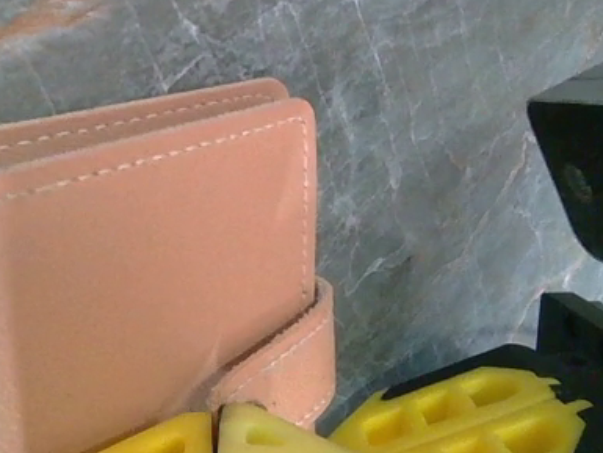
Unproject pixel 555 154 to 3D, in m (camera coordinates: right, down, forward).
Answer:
(0.056, -0.016, 0.145)

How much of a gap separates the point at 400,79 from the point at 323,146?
29 millimetres

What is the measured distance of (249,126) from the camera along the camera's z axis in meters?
0.09

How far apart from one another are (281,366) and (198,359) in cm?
1.9

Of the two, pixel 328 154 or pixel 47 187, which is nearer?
pixel 47 187

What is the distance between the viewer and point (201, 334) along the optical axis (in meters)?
0.09

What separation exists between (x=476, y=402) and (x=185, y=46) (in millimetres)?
103

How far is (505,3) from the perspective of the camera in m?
0.17

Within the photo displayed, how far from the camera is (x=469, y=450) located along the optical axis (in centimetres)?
13.1

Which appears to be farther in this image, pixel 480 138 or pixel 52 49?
pixel 480 138

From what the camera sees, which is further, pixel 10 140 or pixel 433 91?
pixel 433 91

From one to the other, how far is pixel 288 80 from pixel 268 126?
0.084 ft

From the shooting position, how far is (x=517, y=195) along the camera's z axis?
0.21 meters

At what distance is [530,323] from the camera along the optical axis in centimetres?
24.6

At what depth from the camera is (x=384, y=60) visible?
0.14 metres

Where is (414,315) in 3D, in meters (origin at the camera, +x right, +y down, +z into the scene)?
(0.031, 0.025, 0.180)

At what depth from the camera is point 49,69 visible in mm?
84

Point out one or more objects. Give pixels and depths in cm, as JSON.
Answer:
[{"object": "card holder", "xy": [99, 259], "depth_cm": 7.7}]
